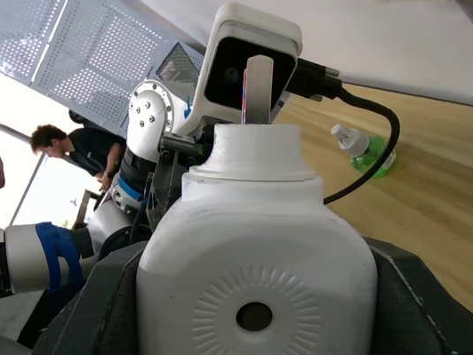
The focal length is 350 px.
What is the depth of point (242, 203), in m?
0.078
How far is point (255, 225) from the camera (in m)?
0.074
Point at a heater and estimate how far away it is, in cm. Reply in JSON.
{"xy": [254, 302], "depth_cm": 8.0}
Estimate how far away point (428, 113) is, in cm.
37.4
